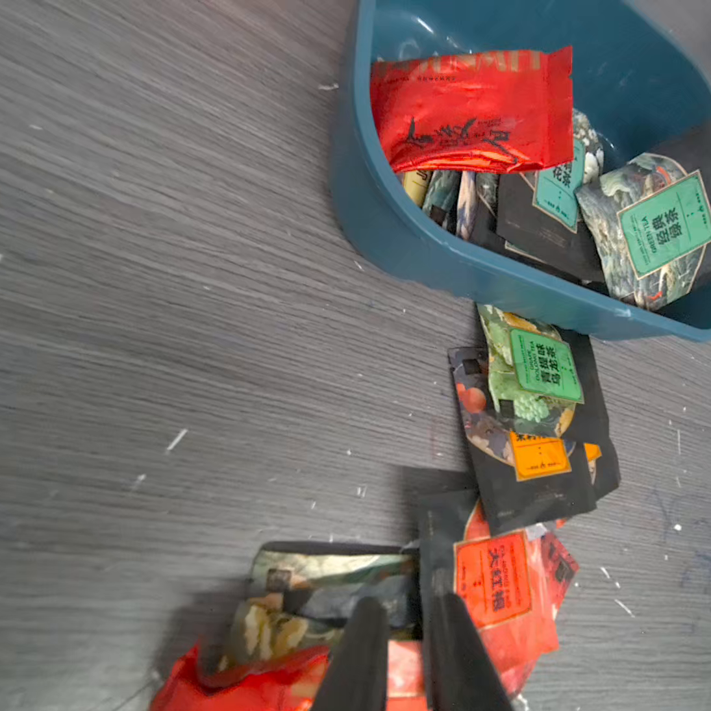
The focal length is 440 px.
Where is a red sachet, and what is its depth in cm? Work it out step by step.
Pixel: (465, 112)
Opposite edges: (469, 54), (476, 170)
Span in pixels = sqrt((476 - 469)^2 + (170 - 54)^2) = 116 px
Real span: about 5.1 cm
Depth = focal length * real span / span in pixels = 440 * 5.1 / 116 = 19.3 cm
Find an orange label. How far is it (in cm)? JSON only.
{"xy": [491, 561], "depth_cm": 20.9}
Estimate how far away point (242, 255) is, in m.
0.184
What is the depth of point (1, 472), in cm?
14.0
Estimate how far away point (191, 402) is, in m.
0.169
